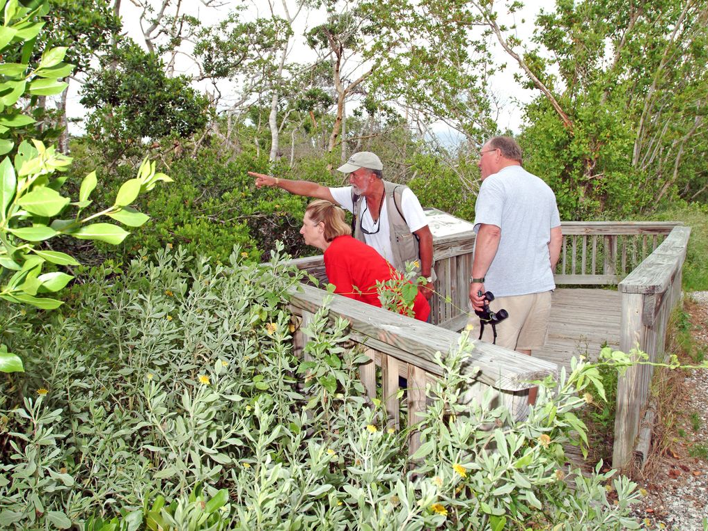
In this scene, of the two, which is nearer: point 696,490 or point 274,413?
point 274,413

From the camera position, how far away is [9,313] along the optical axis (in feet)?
6.59

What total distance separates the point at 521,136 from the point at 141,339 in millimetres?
12058

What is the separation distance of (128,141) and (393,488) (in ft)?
15.8

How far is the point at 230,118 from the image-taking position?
2439cm

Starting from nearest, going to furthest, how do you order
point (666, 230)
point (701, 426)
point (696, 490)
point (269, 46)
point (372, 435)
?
1. point (372, 435)
2. point (696, 490)
3. point (701, 426)
4. point (666, 230)
5. point (269, 46)

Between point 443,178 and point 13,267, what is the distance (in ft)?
30.8

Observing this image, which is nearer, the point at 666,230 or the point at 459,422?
the point at 459,422

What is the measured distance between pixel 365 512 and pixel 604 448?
10.0 ft

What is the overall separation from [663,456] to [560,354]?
5.82 ft

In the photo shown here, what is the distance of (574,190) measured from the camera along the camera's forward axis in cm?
997

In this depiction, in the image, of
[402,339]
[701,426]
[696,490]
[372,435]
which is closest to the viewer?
[372,435]

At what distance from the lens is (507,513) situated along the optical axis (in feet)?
5.62

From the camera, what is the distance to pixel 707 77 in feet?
47.9

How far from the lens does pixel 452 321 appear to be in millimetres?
6096

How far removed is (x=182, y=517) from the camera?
46.0 inches

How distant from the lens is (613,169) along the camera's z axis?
32.1 feet

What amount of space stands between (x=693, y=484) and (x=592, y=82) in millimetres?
8116

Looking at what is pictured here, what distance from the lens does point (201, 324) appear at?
2223 millimetres

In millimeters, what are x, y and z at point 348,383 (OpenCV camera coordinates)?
(-19, 402, 2025)

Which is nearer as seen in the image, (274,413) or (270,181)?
(274,413)

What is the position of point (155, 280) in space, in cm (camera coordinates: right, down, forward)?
(-88, 7, 261)

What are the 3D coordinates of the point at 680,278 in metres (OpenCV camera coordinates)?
(4.05, 0.16, 7.40)
